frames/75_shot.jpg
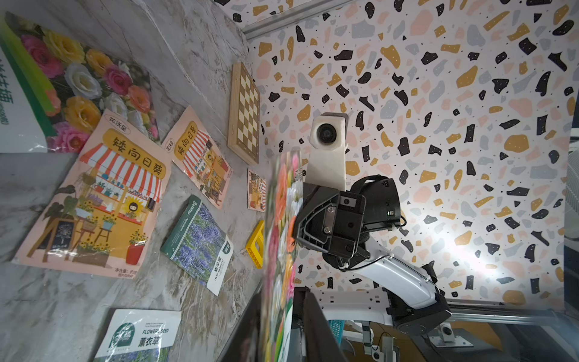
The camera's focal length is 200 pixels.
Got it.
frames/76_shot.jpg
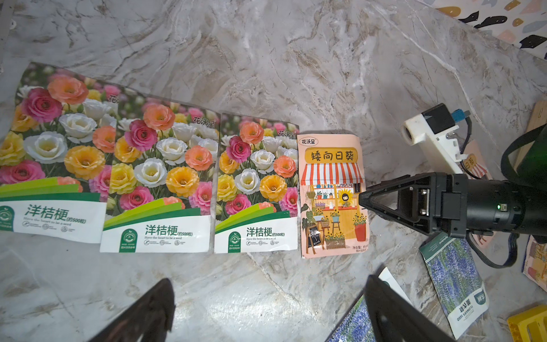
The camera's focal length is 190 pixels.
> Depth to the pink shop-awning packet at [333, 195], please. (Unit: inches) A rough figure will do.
12 in
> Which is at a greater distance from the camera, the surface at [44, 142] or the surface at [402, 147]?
The surface at [402, 147]
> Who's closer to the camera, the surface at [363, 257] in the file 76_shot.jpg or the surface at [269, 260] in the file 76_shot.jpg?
The surface at [269, 260] in the file 76_shot.jpg
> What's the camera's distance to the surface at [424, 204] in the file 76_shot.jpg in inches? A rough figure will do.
8 in
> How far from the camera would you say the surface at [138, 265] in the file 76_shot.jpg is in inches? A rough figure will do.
9 in
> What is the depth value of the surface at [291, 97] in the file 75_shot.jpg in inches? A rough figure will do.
29 in
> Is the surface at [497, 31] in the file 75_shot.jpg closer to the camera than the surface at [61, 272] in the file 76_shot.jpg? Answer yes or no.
No
